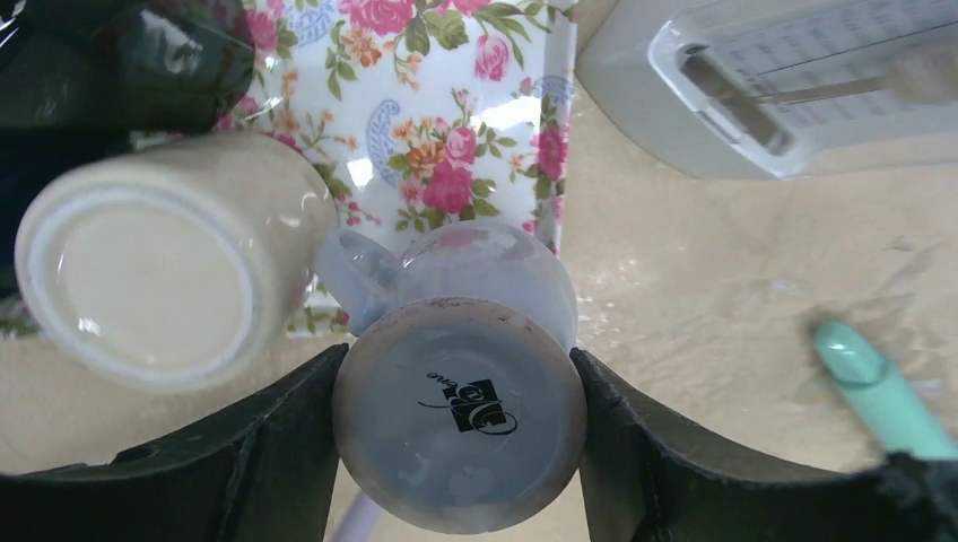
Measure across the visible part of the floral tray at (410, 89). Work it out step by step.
Real span ≈ 16.0 cm
Edge pixels: (217, 126), (567, 126)
Apparent span = 567 − 217 = 350 px
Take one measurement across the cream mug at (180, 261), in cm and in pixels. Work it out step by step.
Real span ≈ 8.2 cm
Edge pixels: (150, 148), (214, 384)
Apparent span = √((214 − 150)² + (384 − 148)²) = 245 px
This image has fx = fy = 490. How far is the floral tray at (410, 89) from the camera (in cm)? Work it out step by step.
Distance = focal length × real span ÷ apparent span = 490 × 16.0 ÷ 350 = 22.4 cm
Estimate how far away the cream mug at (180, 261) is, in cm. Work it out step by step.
Distance = focal length × real span ÷ apparent span = 490 × 8.2 ÷ 245 = 16.4 cm
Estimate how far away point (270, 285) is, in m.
0.162
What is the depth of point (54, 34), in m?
0.120
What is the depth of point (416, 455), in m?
0.122
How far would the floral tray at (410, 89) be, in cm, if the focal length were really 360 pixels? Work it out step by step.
Distance = focal length × real span ÷ apparent span = 360 × 16.0 ÷ 350 = 16.5 cm
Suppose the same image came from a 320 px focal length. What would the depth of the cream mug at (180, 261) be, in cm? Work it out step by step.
Distance = focal length × real span ÷ apparent span = 320 × 8.2 ÷ 245 = 10.7 cm
